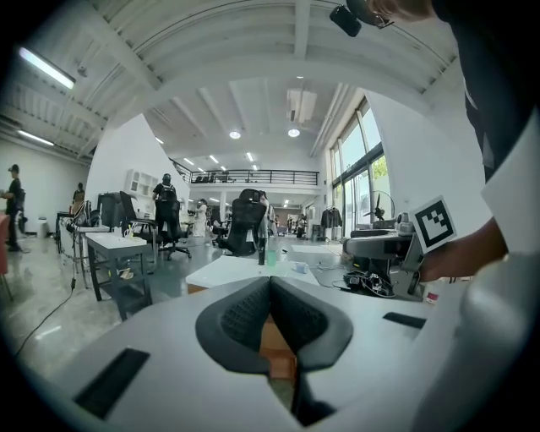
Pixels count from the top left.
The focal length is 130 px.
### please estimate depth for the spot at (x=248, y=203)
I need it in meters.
1.619 meters

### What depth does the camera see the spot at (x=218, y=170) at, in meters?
7.404 meters

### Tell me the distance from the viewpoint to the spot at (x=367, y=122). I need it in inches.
114.1 inches

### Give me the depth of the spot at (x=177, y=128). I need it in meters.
5.525 meters

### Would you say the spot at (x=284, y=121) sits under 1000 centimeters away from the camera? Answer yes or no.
yes

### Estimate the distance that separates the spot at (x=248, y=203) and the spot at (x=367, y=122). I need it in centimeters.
453.4 centimeters

